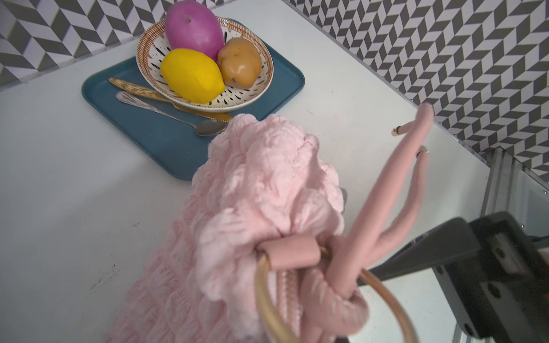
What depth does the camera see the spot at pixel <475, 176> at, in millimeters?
I'd say 438 millimeters.
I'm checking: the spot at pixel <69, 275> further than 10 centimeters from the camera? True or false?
true
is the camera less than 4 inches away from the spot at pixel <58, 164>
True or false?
false
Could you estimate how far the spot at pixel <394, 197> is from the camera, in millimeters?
About 63 millimeters.
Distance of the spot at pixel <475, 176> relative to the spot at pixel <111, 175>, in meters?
~0.689 meters
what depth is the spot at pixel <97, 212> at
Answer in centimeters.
I'd estimate 23.5 centimeters.
